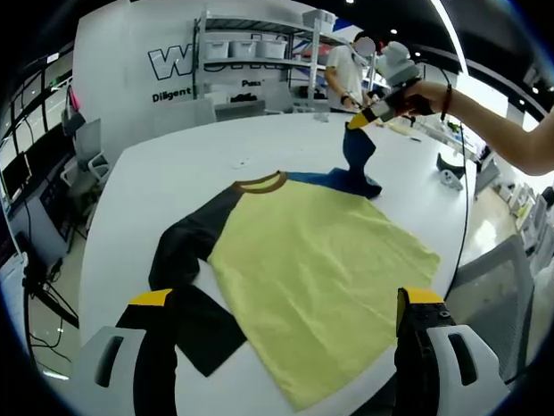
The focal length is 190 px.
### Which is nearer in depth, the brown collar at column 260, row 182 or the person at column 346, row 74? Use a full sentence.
Of the brown collar at column 260, row 182 and the person at column 346, row 74, the one in front from the camera's view is the brown collar.

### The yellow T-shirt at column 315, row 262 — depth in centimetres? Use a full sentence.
In camera coordinates, the yellow T-shirt at column 315, row 262 has a depth of 28.4 centimetres.

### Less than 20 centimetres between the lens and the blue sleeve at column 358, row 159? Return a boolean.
false

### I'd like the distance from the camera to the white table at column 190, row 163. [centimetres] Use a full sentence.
The white table at column 190, row 163 has a depth from the camera of 54.9 centimetres.

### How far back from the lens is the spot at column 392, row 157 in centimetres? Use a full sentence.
The range from the camera to the spot at column 392, row 157 is 67.6 centimetres.

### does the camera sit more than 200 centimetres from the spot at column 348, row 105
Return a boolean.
false

